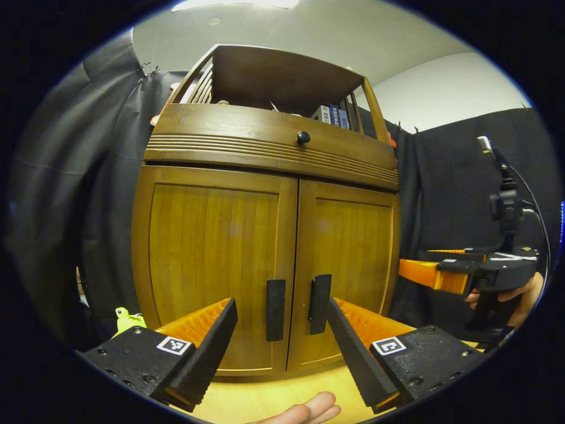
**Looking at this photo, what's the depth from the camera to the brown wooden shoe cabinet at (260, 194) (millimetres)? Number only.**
287

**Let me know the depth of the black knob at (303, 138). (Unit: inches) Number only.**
11.9

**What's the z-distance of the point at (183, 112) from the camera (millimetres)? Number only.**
263

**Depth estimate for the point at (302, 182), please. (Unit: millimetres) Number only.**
312

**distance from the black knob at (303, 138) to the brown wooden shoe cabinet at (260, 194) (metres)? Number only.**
0.134

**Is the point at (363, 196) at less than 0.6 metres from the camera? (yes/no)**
yes

